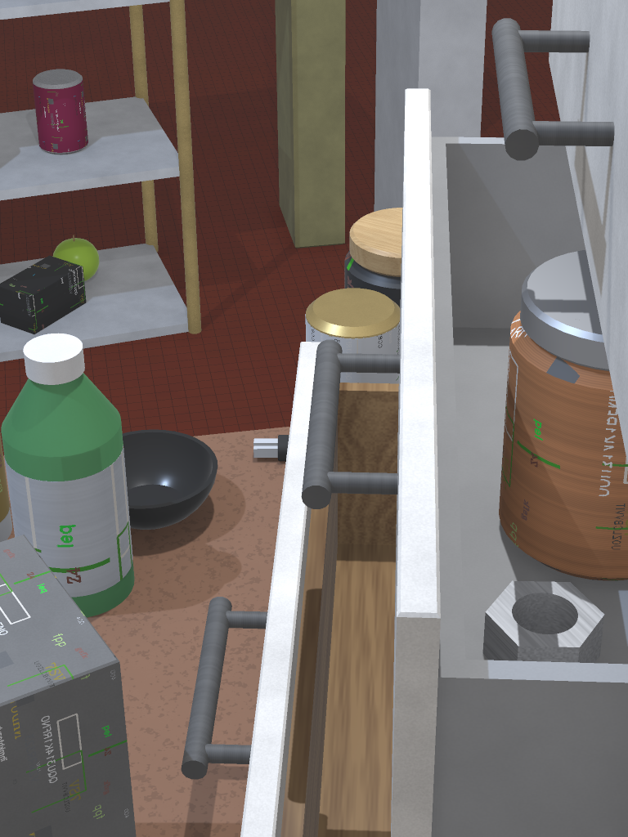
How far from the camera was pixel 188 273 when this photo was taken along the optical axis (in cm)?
250.1

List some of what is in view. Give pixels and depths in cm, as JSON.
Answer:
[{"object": "nut", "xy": [543, 618], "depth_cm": 62.7}, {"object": "bottle", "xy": [69, 475], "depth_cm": 83.4}]

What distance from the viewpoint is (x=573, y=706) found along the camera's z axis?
46.3 centimetres

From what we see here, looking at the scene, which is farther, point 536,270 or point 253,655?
point 253,655

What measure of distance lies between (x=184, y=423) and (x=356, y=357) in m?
1.665

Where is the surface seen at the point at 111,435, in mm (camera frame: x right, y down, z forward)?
(-104, 9, 842)

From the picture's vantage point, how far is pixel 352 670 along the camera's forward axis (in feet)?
2.709

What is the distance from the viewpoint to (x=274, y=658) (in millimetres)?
644

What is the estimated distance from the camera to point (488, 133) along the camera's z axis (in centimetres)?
323.2

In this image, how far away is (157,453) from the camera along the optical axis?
3.240 feet

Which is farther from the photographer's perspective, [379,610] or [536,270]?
[379,610]

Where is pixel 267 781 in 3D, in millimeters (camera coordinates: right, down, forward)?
(-17, 131, 588)

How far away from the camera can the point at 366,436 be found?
877mm

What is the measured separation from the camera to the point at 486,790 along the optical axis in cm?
48.3

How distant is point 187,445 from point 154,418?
1.376 metres

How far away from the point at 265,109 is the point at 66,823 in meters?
2.833

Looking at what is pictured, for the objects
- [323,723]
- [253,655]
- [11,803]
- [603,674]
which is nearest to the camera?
[603,674]

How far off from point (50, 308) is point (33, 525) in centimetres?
172.2
